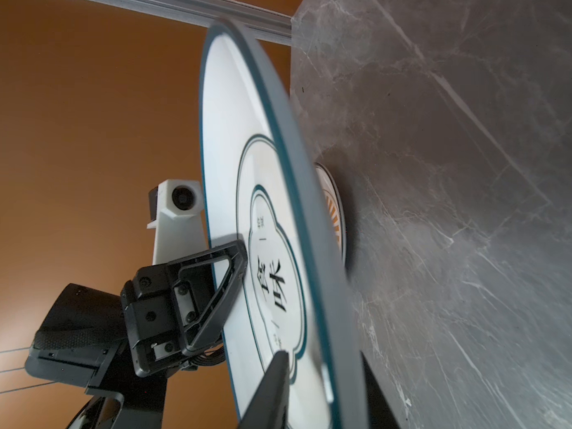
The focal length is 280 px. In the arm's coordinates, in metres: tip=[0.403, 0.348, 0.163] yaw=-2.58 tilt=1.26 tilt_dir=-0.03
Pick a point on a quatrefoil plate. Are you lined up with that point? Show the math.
Quatrefoil plate: at (230, 138)
Spot straight below the gripper: (565, 316)
Offset right in the image ≈ -0.077 m
Offset up in the image ≈ 0.095 m
Image right, in the arm's axes = (cos(yaw), sin(yaw)) = (cos(-2.58), sin(-2.58)) = (-0.846, -0.533)
Image up, in the arm's axes = (-sin(yaw), cos(yaw)) = (0.533, -0.846)
Move = offset right × image right + offset up × image up = -0.077 × (-0.846, -0.533) + 0.095 × (0.533, -0.846) = (0.116, -0.039) m
New position = tip + move = (0.403, 0.348) + (0.116, -0.039) = (0.519, 0.309) m
Distance to move = √(0.116² + (-0.039)²) = 0.122 m
Lined up (within 0.02 m)? 0.122 ≥ 0.02, so no
